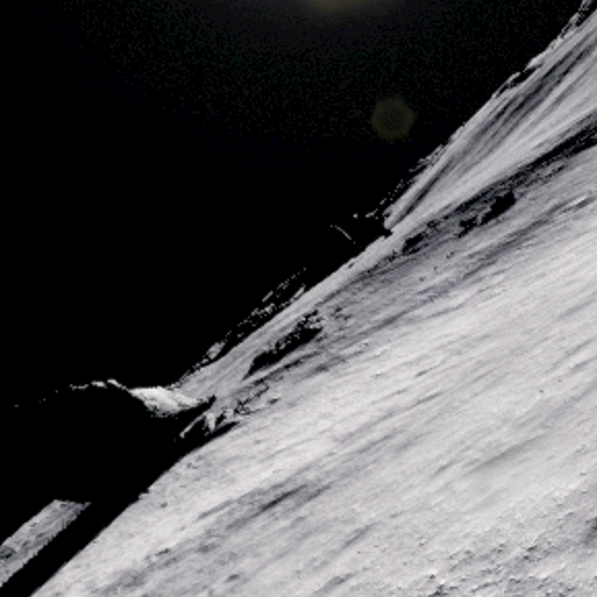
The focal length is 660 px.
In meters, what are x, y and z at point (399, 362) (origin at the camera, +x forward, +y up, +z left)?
(22.66, -2.06, -3.55)

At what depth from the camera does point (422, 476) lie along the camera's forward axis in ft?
31.4

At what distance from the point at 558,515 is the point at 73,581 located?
1998 cm

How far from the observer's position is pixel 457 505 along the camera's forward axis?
7.62m

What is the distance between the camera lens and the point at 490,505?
6946 millimetres

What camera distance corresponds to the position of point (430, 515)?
7.94m

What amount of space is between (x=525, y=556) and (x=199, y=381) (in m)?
55.3

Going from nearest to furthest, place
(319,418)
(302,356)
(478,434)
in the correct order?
(478,434) → (319,418) → (302,356)

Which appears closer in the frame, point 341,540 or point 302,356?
point 341,540

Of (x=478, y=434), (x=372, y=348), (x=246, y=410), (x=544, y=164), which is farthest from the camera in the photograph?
(x=544, y=164)

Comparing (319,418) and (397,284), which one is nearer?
(319,418)

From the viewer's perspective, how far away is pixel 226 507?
59.8 feet

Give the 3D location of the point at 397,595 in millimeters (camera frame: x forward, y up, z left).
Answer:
(6673, -2750, -1001)

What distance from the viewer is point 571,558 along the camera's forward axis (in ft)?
16.6

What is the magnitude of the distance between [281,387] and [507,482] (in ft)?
83.6

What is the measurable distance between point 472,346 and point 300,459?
5.22m

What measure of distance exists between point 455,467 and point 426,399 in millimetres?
5799

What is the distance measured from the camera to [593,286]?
45.3ft

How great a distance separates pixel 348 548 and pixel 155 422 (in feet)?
78.1

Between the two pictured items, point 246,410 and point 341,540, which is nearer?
point 341,540

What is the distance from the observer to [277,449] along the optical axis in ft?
70.7

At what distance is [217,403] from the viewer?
38.2 m

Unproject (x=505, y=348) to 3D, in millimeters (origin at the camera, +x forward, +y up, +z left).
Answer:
(14046, -1042, -4504)
